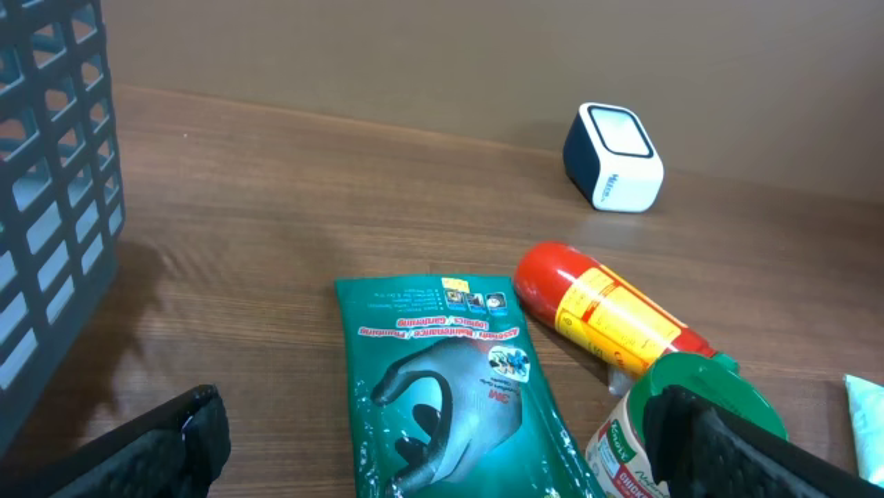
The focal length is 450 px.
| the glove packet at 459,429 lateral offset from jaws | 9 mm right. |
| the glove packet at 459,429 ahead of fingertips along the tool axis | 109 mm. |
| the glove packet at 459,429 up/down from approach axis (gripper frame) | 126 mm down. |
